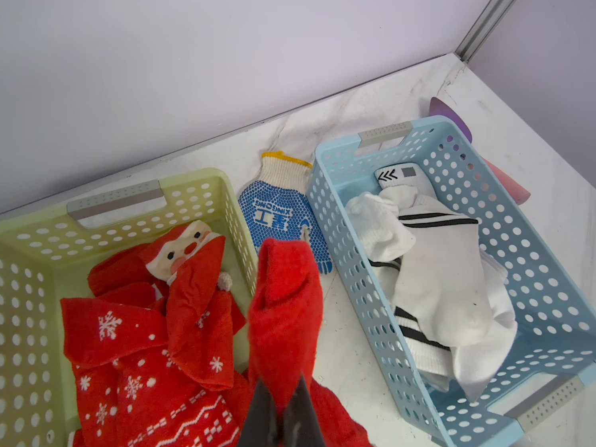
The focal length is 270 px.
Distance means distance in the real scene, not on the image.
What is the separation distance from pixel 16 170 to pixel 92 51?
0.161m

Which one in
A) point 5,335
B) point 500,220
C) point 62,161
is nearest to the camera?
point 5,335

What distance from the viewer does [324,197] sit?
1.028 ft

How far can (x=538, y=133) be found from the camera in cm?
58.1

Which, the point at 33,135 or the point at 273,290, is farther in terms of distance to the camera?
the point at 33,135

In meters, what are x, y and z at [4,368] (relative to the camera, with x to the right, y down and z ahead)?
(-0.220, 0.102, 0.190)

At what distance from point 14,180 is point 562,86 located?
0.872 m

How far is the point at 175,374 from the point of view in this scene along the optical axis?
20.5 cm

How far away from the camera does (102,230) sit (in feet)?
0.857

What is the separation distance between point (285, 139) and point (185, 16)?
7.48 inches

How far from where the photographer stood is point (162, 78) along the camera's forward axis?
11.65 inches

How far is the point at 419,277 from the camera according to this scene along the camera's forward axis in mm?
288

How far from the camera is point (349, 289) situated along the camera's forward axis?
318 mm

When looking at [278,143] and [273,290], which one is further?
[278,143]

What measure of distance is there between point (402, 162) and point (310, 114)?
0.532ft

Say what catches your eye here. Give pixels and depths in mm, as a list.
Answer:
- red sock [284,309]: 84 mm

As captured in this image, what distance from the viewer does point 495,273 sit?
30.5 cm

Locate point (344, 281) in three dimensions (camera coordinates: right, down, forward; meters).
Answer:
(0.055, 0.066, 0.328)
